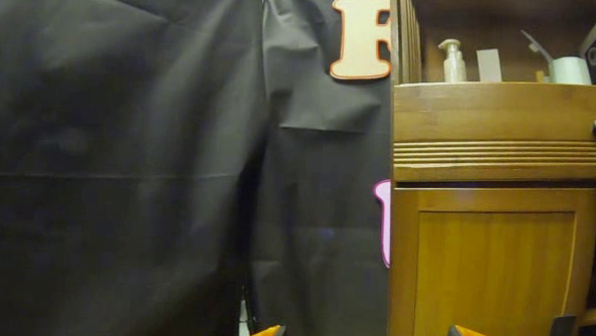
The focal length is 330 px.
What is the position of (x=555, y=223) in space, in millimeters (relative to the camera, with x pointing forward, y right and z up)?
(284, 299, -74)

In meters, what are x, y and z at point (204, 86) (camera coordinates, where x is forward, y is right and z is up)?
(0.675, -0.213, 0.203)

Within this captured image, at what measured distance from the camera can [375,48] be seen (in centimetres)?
85.3

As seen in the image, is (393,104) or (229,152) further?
(229,152)

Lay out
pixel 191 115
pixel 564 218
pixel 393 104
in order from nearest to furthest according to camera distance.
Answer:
pixel 564 218 → pixel 393 104 → pixel 191 115

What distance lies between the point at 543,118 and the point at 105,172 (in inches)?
24.86

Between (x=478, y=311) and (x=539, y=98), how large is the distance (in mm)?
319

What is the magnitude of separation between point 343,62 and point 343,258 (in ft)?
1.992

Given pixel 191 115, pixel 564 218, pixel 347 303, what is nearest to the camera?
pixel 564 218

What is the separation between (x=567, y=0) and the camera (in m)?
0.483

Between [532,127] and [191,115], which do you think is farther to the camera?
[191,115]

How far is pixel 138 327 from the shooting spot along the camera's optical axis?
443 millimetres

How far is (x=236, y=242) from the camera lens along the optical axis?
678 mm

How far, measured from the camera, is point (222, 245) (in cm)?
61.2

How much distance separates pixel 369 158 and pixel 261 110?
29.9cm

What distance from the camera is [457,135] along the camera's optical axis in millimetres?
351

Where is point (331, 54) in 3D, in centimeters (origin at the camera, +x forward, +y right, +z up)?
(90.4, 8.5, 38.3)

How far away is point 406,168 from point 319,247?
46.6 cm

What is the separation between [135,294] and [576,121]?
0.705 meters

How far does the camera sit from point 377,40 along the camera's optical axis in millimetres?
857

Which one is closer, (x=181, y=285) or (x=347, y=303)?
(x=181, y=285)

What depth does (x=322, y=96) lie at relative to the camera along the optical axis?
0.852 m

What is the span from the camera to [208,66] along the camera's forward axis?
27.41 inches
